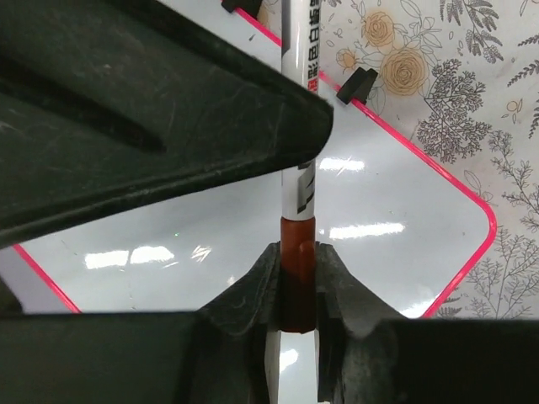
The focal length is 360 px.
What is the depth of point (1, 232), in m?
0.07
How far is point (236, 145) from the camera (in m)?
0.07
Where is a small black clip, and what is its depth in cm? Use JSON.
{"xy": [355, 90], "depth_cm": 30.2}
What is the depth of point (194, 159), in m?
0.07
